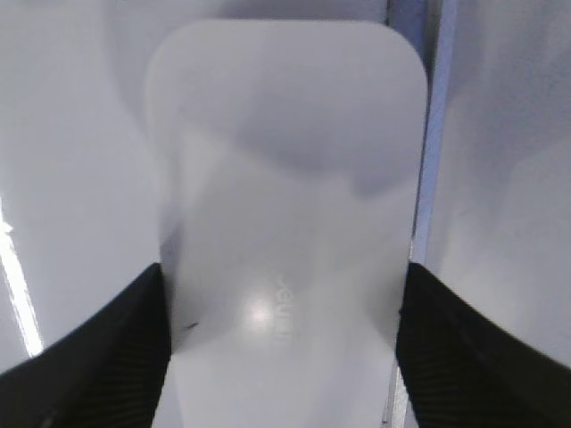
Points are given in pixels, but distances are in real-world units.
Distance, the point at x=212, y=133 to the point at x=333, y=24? Approximately 3.4 centimetres
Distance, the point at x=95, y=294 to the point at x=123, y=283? Approximately 1.1 centimetres
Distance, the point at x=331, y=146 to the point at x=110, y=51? Approximately 6.7 centimetres
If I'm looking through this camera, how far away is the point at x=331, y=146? Approximately 9.8 centimetres
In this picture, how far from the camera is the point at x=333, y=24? Approximately 9.1 centimetres
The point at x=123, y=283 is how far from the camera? Approximately 14.9 centimetres
